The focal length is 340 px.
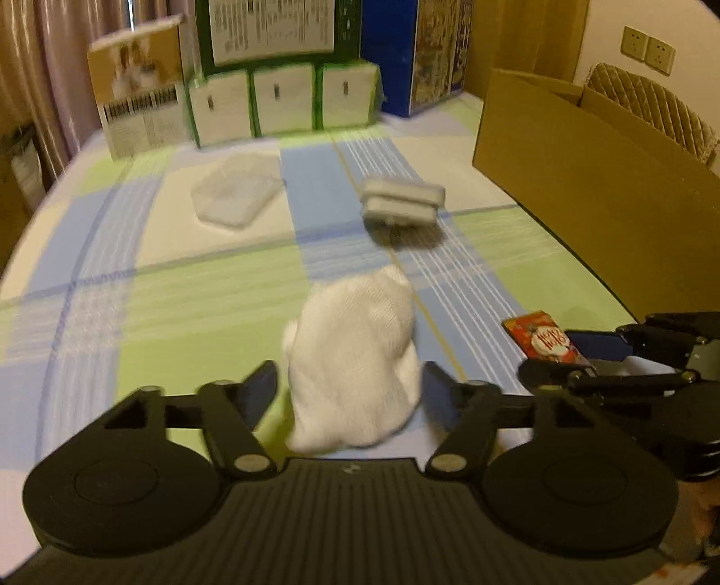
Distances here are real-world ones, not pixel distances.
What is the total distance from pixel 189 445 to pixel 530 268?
0.29 m

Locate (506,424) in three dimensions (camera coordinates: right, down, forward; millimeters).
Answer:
(46, 41, 87)

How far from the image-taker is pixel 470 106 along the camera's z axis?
1.820 feet

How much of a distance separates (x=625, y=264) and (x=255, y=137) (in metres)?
0.45

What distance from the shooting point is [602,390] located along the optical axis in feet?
0.38

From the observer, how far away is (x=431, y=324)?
223mm

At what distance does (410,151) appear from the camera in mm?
396

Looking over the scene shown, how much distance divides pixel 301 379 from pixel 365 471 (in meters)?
0.09

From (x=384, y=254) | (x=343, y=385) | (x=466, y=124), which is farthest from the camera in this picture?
(x=466, y=124)

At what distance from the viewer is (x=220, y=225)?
288 millimetres

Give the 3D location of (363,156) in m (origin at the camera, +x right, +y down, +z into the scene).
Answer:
(0.014, -0.154, 0.380)

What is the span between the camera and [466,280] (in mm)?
252

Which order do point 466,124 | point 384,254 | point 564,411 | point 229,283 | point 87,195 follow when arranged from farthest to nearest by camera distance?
1. point 466,124
2. point 87,195
3. point 384,254
4. point 229,283
5. point 564,411

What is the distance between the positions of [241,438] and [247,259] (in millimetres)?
206

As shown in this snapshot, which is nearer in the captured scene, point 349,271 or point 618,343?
point 618,343

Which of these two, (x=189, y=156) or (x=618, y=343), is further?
(x=189, y=156)

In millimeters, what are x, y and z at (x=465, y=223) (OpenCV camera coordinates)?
(107, -59, 301)

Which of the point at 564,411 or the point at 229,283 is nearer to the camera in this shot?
the point at 564,411

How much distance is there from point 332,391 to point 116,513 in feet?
0.38

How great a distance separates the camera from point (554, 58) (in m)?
0.66

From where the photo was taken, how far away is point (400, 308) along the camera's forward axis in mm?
163

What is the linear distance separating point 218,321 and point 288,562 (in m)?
0.20

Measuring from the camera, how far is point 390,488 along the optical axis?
0.05 meters
